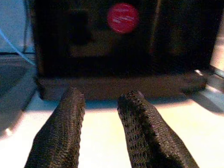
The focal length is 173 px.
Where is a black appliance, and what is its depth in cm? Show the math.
Position in the image: (116, 29)
Opposite edges: (34, 40), (215, 40)
Apparent span = 215 - 34 = 181 px
True span: about 29.8 cm
Distance from the camera = focal length * true span / apparent span = 173 * 29.8 / 181 = 28.5 cm
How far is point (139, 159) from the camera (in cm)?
7.2
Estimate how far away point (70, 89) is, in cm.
9.6
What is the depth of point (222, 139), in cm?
20.4
